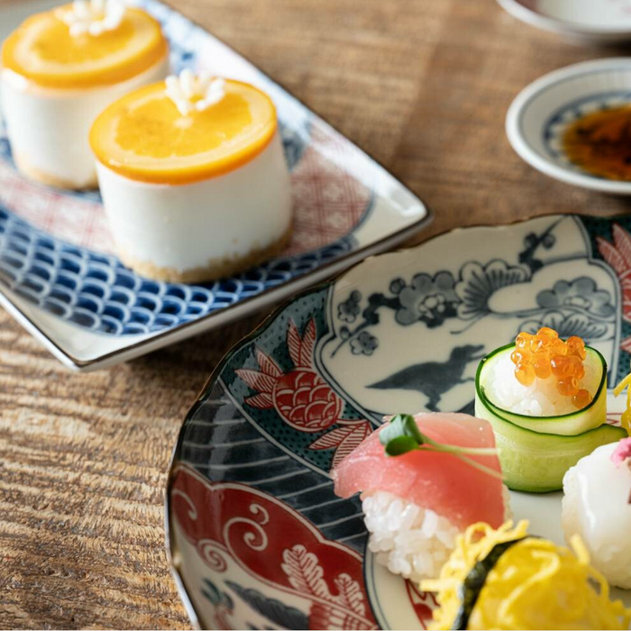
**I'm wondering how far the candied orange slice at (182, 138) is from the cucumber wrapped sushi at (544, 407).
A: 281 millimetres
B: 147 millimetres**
B

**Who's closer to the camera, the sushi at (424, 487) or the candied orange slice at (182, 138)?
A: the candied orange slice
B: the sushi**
B

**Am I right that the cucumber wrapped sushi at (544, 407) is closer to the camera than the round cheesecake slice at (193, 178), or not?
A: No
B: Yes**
B

